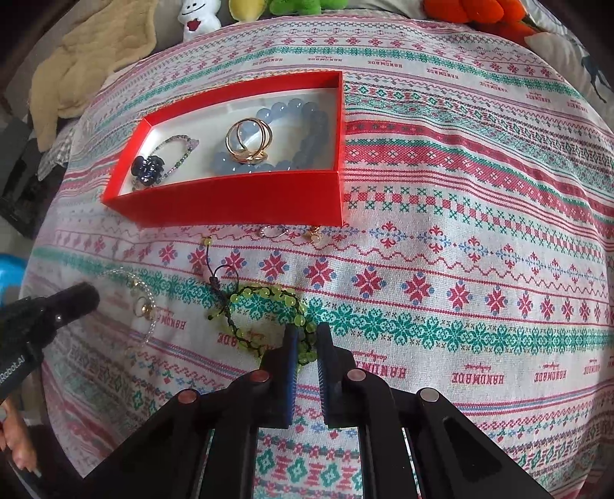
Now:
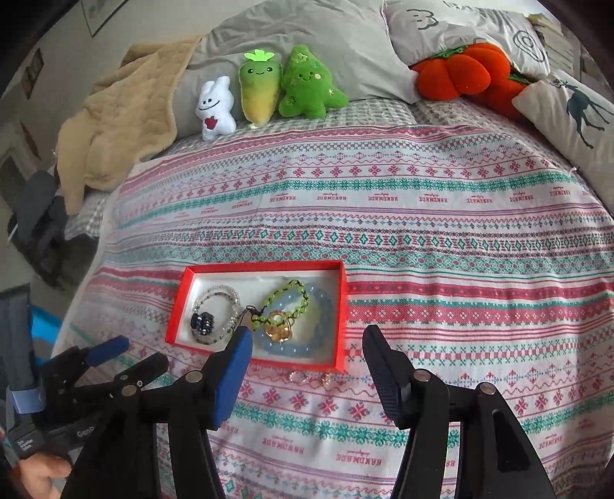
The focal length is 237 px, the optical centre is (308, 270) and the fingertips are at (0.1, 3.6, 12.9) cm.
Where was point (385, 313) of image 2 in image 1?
[397, 153]
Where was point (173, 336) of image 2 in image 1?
[113, 194]
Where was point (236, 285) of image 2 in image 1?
[198, 125]
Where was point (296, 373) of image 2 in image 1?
[271, 227]
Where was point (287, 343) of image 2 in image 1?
[258, 165]
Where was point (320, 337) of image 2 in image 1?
[310, 149]
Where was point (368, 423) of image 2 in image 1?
[385, 302]
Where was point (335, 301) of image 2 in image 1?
[333, 116]
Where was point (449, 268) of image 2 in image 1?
[469, 128]
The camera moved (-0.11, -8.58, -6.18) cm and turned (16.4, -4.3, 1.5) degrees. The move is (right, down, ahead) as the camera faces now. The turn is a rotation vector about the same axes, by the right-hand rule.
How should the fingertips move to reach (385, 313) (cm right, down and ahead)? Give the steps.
Same point in image 1: (397, 153)
Lens distortion: too large to triangulate
Depth ≈ 22.8 cm
Right of the camera ≈ 7.8 cm
Down from the camera ≈ 4.3 cm
Offset = (right, down, depth) − fingertips = (7.8, 4.3, 22.8) − (0.1, 3.6, 12.9) = (7.7, 0.7, 9.9) cm
Would closing now pinch that exact spot? no
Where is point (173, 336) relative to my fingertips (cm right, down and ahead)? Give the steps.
Same point in image 1: (113, 194)
Lens distortion: too large to triangulate
Depth ≈ 22.1 cm
Right of the camera ≈ -14.6 cm
Down from the camera ≈ 7.2 cm
Offset = (right, down, depth) − fingertips = (-14.6, 7.2, 22.1) − (0.1, 3.6, 12.9) = (-14.7, 3.6, 9.2) cm
Would closing now pinch that exact spot? no
